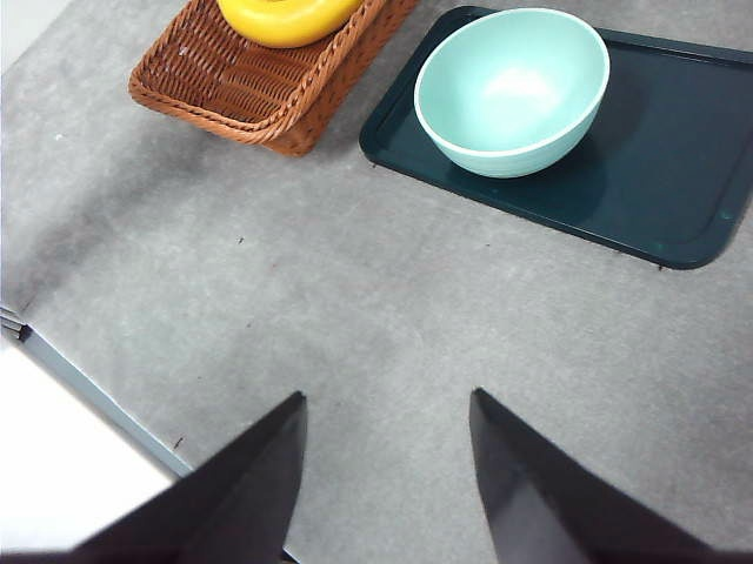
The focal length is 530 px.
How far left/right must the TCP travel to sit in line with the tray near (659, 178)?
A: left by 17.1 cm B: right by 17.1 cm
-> B
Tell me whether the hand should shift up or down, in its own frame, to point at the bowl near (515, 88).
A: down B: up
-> B
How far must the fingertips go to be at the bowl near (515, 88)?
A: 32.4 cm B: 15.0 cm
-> A
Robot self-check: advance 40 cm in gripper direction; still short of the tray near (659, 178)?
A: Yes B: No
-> B
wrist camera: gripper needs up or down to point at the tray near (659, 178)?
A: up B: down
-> A
